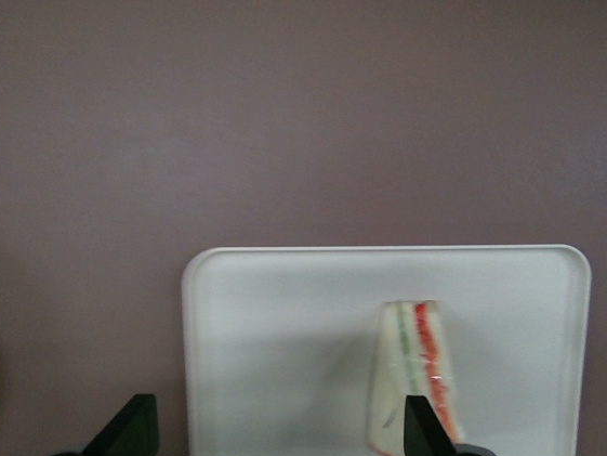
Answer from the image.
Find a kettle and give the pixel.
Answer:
not in the image
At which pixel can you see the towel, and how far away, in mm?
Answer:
not in frame
How far across, left or right, is the tray at 269,357 from the jaws?
Answer:
28 mm left
